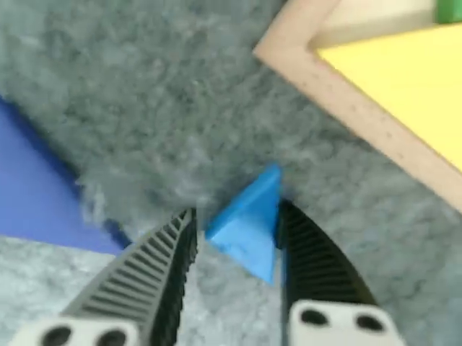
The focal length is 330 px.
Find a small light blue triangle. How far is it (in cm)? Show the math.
Location: (249, 227)
Edge pixels: (213, 219), (276, 224)
Size in pixels = √((276 − 213)² + (224 − 219)²) = 63 px
Actual size ≈ 2.2 cm
Depth = focal length × actual size / size in pixels = 330 × 2.2 / 63 = 11.5 cm
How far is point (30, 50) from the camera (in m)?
0.092
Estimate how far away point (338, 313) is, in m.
0.073
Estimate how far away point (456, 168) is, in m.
0.103
